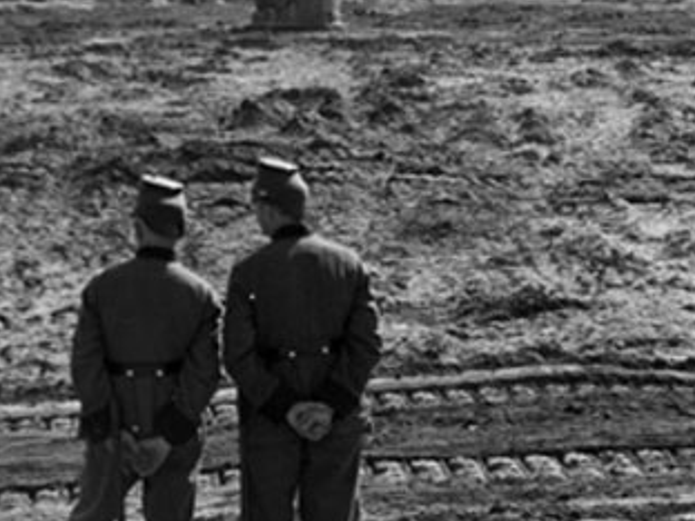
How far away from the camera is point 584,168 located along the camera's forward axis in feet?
64.0

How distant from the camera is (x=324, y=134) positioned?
68.7ft

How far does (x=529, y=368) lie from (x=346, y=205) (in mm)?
5910

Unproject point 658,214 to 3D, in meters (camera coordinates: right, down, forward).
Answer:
(2.77, -0.41, 17.03)

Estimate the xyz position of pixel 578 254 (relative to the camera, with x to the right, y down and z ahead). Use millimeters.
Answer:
(1822, -44, 15069)

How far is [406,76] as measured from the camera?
25703mm

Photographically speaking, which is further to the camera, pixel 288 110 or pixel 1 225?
pixel 288 110

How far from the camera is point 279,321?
671cm

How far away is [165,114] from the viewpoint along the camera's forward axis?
23.1 meters

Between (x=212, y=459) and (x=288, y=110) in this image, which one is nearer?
(x=212, y=459)

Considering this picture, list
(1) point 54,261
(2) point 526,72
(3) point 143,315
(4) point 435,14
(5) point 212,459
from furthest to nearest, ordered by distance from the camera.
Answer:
(4) point 435,14
(2) point 526,72
(1) point 54,261
(5) point 212,459
(3) point 143,315

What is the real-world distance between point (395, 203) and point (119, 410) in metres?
10.8

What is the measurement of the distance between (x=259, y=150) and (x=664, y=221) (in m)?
4.90

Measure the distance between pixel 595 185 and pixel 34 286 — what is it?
6.38 m

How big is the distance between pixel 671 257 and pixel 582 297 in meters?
1.86

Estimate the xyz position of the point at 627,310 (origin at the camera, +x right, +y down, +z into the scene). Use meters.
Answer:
(1.96, 0.35, 13.35)

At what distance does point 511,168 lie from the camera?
63.7ft

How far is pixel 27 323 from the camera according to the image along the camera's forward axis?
43.2 feet

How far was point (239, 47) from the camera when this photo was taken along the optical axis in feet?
106

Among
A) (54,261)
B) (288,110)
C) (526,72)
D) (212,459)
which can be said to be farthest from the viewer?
(526,72)

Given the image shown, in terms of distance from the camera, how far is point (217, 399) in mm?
10781

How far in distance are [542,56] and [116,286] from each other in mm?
23916

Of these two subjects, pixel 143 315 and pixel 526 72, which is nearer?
pixel 143 315
